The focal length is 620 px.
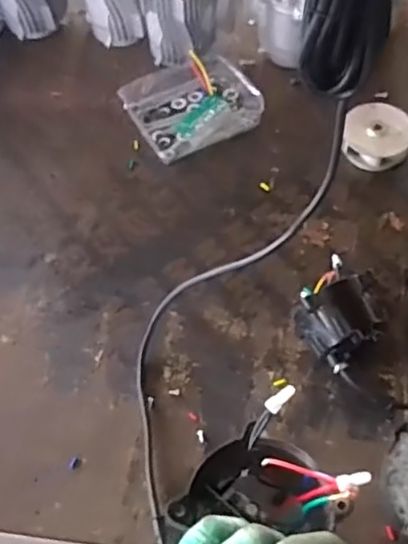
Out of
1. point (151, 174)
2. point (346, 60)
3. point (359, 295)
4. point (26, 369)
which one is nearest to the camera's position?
point (346, 60)

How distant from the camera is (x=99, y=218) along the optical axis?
2.724 feet

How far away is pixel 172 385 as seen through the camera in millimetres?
698

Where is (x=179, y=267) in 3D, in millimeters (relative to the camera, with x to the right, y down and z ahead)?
(-31, -5, 779)

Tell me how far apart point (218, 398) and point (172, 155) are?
1.152 feet

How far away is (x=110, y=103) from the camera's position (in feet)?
3.102

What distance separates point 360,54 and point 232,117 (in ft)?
1.557

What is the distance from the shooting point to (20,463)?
67.6cm

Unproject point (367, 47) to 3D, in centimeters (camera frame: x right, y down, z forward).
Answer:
(10.9, -14.9, 41.9)

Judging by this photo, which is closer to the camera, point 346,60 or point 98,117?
point 346,60

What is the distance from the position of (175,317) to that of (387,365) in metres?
0.256

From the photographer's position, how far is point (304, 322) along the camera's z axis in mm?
669

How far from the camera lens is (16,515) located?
2.103 ft

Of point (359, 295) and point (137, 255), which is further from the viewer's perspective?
point (137, 255)

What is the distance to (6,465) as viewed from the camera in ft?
2.214

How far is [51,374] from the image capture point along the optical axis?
72.5 cm

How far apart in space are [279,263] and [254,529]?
463mm

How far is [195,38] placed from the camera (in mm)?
919

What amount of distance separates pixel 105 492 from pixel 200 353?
18.5 cm

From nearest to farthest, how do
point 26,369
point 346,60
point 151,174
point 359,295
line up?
point 346,60 < point 359,295 < point 26,369 < point 151,174

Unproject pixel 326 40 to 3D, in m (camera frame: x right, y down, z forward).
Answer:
(0.081, -0.151, 0.413)

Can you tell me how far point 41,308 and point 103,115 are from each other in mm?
317
